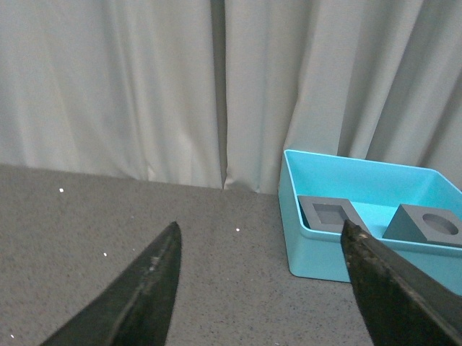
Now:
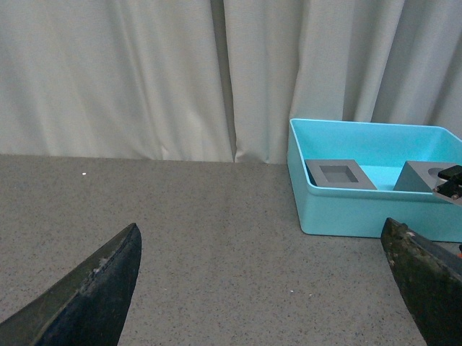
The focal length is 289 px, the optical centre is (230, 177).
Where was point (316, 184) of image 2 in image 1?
[309, 225]
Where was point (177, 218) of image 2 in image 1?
hidden
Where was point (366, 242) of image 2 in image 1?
hidden
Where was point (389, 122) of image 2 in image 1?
[384, 161]
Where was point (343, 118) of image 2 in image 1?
[338, 152]
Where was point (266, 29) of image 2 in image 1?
[267, 57]
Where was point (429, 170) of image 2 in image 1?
[424, 216]
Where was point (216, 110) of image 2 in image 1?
[209, 135]
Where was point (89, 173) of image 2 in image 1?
[67, 190]
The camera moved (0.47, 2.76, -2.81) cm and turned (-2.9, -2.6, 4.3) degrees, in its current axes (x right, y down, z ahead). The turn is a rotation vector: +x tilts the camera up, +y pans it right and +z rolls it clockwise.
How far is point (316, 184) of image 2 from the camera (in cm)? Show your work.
Match in image 1: (309, 225)
Lens distortion: small
With the camera's turn undone = (309, 225) rotated by (2.9, 2.6, -4.3) degrees = (326, 204)
Disparity in y = 204 - 184 = 20 px
Pixels from centre = 204 - 177 = 27 px
Depth = (focal length × move down - pixels from centre × move ahead) / disparity = (289 × 2.76 - 27 × (-2.81)) / 20 = (797.64 - (-75.87)) / 20 = 873.51 / 20 = 43.7 cm
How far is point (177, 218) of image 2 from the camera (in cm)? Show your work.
Match in image 1: hidden, so can't triangulate
Depth by eye ≈ 49.5 cm
